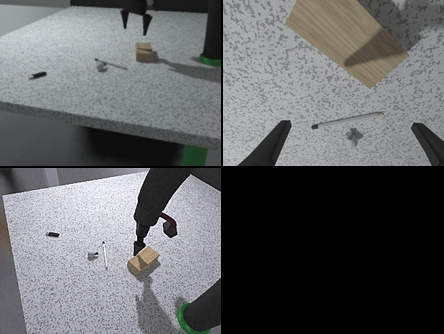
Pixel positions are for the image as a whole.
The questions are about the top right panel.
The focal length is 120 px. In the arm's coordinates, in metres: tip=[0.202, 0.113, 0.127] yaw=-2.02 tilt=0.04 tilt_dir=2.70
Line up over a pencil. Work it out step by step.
Pencil: pixel (346, 120)
Where the gripper would land: (346, 71)
Gap right in the picture ≈ 0.004 m
Gap up in the picture ≈ -0.094 m
Picture right, in the arm's axes = (cos(yaw), sin(yaw)) = (cos(-2.02), sin(-2.02)) = (-0.434, -0.901)
Picture up, in the arm's axes = (-sin(yaw), cos(yaw)) = (0.901, -0.434)
Move = gap right × picture right + gap up × picture up = 0.004 × (-0.434, -0.901) + (-0.094) × (0.901, -0.434) = (-0.086, 0.037) m
Goal = tip + move = (0.202, 0.113) + (-0.086, 0.037) = (0.116, 0.150) m
Length of the move = √((-0.086)² + 0.037²) = 0.094 m
Lined up before the move (within 0.02 m)? 0.094 ≥ 0.02, so no
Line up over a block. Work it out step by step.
Block: pixel (347, 37)
Where the gripper would land: (346, 71)
Gap right in the picture ≈ -0.002 m
Gap up in the picture ≈ 0.049 m
Picture right, in the arm's axes = (cos(yaw), sin(yaw)) = (cos(-2.02), sin(-2.02)) = (-0.434, -0.901)
Picture up, in the arm's axes = (-sin(yaw), cos(yaw)) = (0.901, -0.434)
Move = gap right × picture right + gap up × picture up = -0.002 × (-0.434, -0.901) + 0.049 × (0.901, -0.434) = (0.045, -0.019) m
Goal = tip + move = (0.202, 0.113) + (0.045, -0.019) = (0.247, 0.094) m
Length of the move = √(0.045² + (-0.019)²) = 0.049 m
Lined up before the move (within 0.02 m)? 0.049 ≥ 0.02, so no
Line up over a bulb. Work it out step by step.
Bulb: pixel (351, 140)
Where the gripper would land: (346, 71)
Gap right in the picture ≈ 0.015 m
Gap up in the picture ≈ -0.134 m
Picture right, in the arm's axes = (cos(yaw), sin(yaw)) = (cos(-2.02), sin(-2.02)) = (-0.434, -0.901)
Picture up, in the arm's axes = (-sin(yaw), cos(yaw)) = (0.901, -0.434)
Move = gap right × picture right + gap up × picture up = 0.015 × (-0.434, -0.901) + (-0.134) × (0.901, -0.434) = (-0.127, 0.045) m
Goal = tip + move = (0.202, 0.113) + (-0.127, 0.045) = (0.075, 0.158) m
Length of the move = √((-0.127)² + 0.045²) = 0.135 m
Lined up before the move (within 0.02 m)? 0.135 ≥ 0.02, so no
